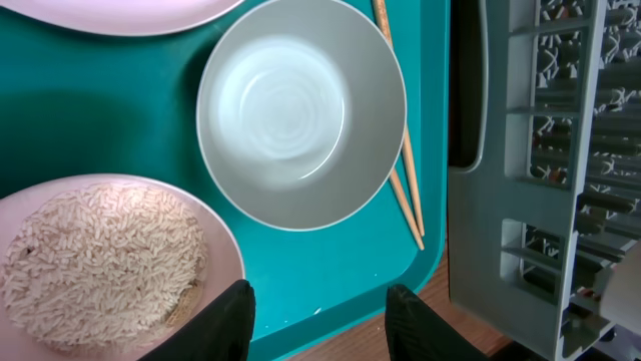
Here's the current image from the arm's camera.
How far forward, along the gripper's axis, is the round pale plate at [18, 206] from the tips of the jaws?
1.8in ahead.
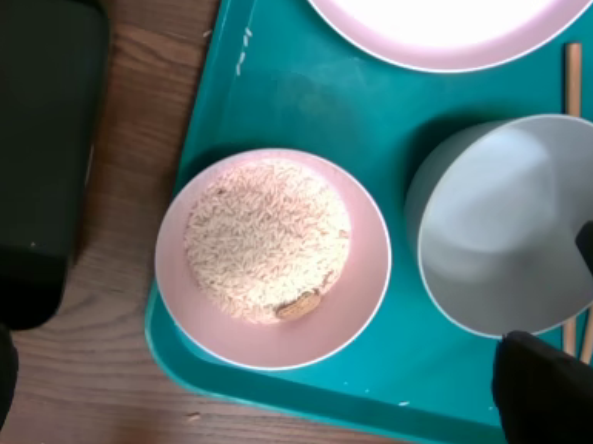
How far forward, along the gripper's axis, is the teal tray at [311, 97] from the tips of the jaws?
8.0in ahead.
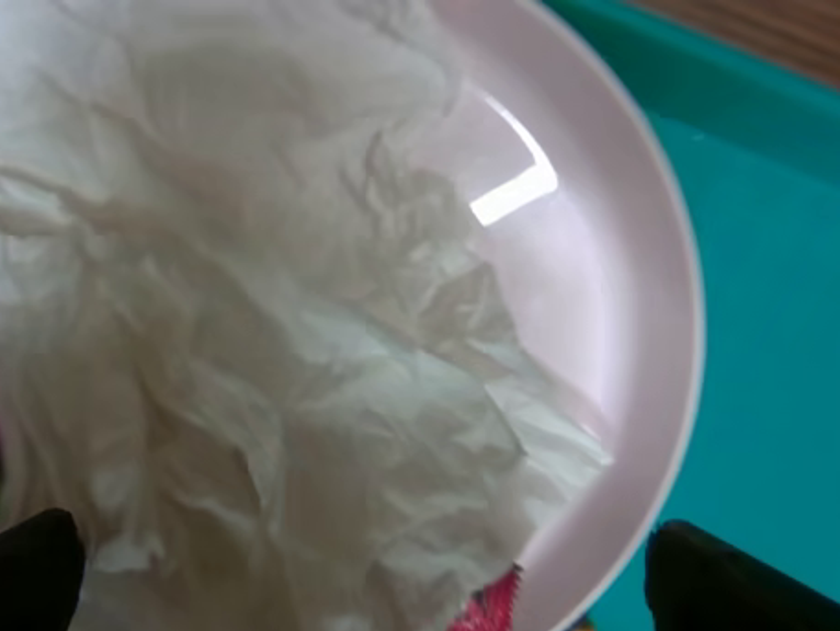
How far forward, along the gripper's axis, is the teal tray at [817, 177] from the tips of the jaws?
3.4in ahead.
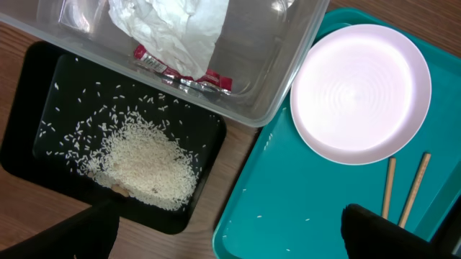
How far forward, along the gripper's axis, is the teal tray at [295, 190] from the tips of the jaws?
8.2in ahead.
